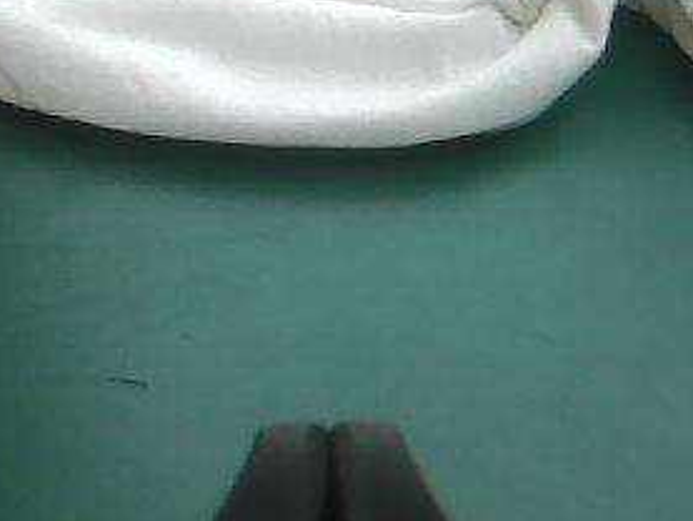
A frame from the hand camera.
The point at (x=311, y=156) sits 0.327 metres from the camera.
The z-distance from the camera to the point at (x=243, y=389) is 0.288 metres.
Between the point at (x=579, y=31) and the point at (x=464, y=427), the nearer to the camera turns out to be the point at (x=464, y=427).
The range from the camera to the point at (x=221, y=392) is 0.287 metres.
